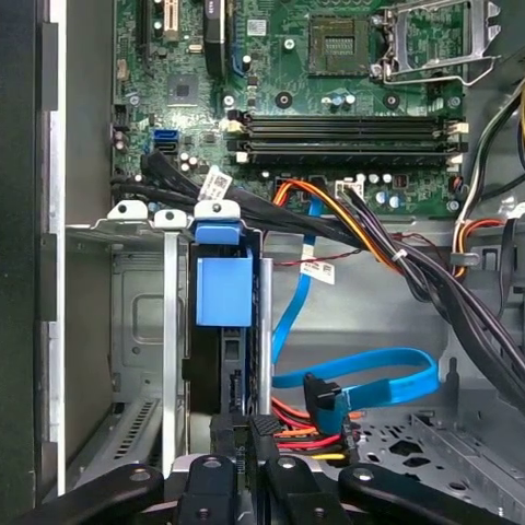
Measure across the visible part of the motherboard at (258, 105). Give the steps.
True size ≈ 24.3 cm
Edge pixels: (114, 103), (463, 109)
Apparent size = √((463 - 114)² + (109 - 103)²) = 349 px
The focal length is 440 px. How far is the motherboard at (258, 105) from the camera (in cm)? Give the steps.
Depth = focal length × true size / apparent size = 440 × 24.3 / 349 = 30.6 cm
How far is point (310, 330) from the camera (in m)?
0.322
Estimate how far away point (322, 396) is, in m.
0.172
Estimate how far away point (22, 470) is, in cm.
15.2
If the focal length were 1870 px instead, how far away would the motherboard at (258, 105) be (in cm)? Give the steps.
Depth = focal length × true size / apparent size = 1870 × 24.3 / 349 = 130.2 cm
